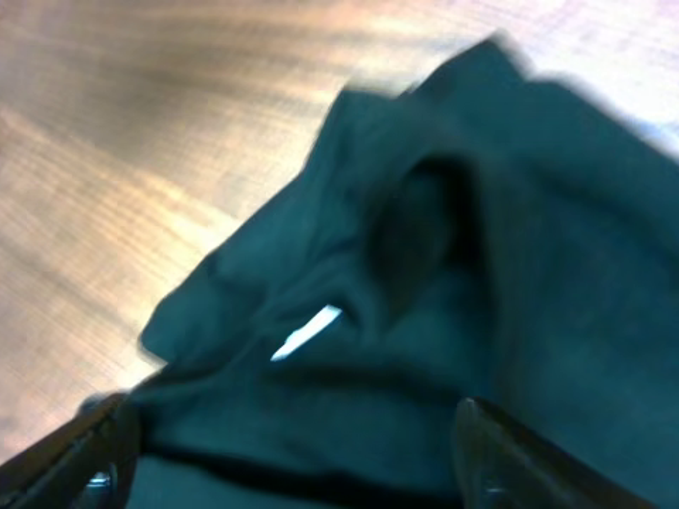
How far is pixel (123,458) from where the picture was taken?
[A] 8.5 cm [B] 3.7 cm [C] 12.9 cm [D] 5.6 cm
[A] 8.5 cm
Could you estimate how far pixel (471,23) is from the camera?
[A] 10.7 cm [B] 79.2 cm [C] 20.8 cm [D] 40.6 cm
[C] 20.8 cm
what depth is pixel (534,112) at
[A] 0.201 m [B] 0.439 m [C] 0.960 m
[A] 0.201 m
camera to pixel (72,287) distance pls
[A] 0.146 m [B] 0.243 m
[B] 0.243 m
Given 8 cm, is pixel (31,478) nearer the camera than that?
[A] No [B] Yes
[B] Yes
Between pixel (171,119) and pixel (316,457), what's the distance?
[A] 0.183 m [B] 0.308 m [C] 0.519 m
[A] 0.183 m
